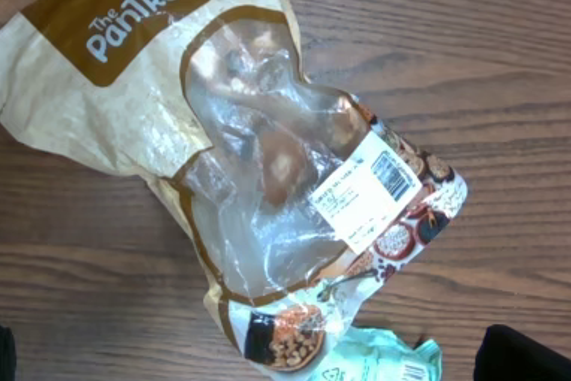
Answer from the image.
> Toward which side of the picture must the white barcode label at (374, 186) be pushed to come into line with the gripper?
left
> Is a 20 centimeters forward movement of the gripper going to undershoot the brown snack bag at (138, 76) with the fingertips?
no
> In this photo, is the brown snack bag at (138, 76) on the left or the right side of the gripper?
left
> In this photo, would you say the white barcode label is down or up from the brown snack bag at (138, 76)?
down
